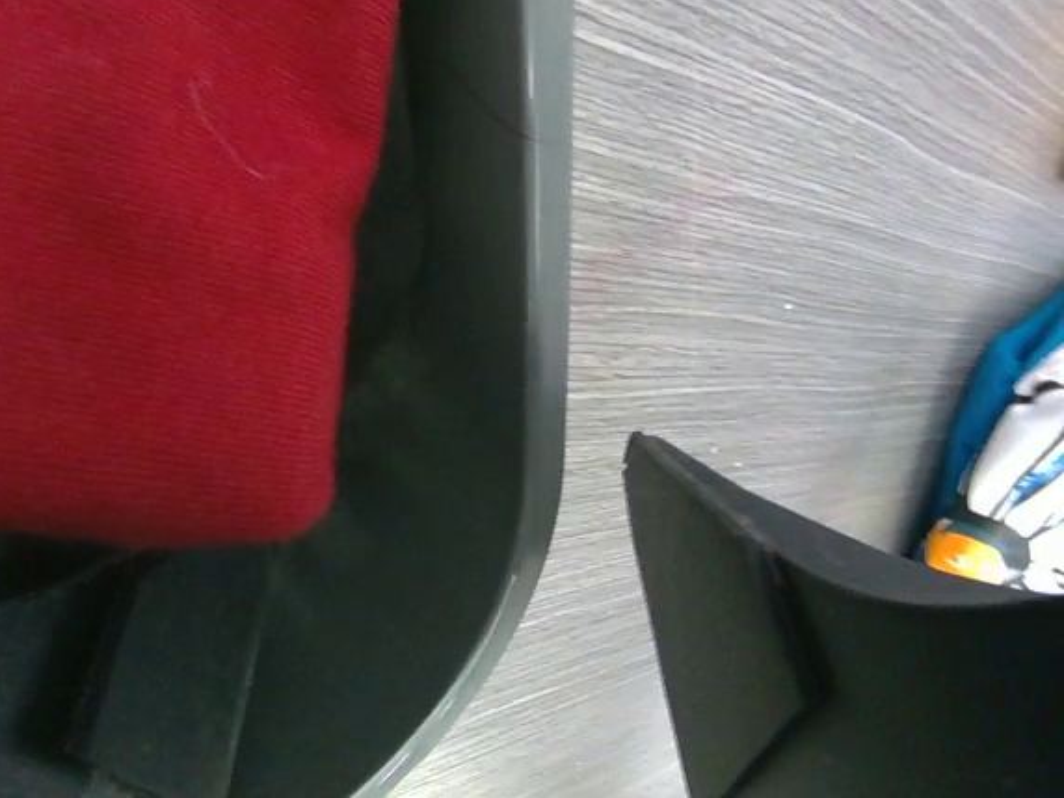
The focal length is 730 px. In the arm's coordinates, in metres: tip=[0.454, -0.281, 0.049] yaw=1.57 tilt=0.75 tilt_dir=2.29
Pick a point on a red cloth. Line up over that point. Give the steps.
Red cloth: at (131, 95)
Where the gripper would land: (382, 391)
Error right in the image ≈ -0.058 m
Error up in the image ≈ 0.072 m
Image right, in the arm's axes = (cos(yaw), sin(yaw)) = (cos(1.57), sin(1.57)) = (0.001, 1.000)
Image up, in the arm's axes = (-sin(yaw), cos(yaw)) = (-1.000, 0.001)
Move = error right * image right + error up * image up = -0.058 * (0.001, 1.000) + 0.072 * (-1.000, 0.001) = (-0.072, -0.058) m
Goal = tip + move = (0.454, -0.281) + (-0.072, -0.058) = (0.382, -0.339) m
Length of the move = sqrt((-0.072)^2 + (-0.058)^2) = 0.092 m
Lined up to begin with (within 0.02 m)? 0.092 >= 0.02, so no
